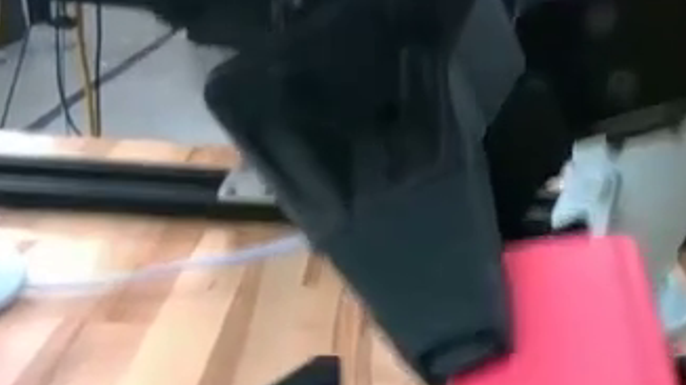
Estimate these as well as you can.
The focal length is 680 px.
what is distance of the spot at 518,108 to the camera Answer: 6.8in
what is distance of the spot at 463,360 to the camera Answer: 3.5in
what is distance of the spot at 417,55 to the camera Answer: 4.9in
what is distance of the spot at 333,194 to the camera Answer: 4.4in
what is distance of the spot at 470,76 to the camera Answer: 5.0in
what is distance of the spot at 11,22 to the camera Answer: 153.7in
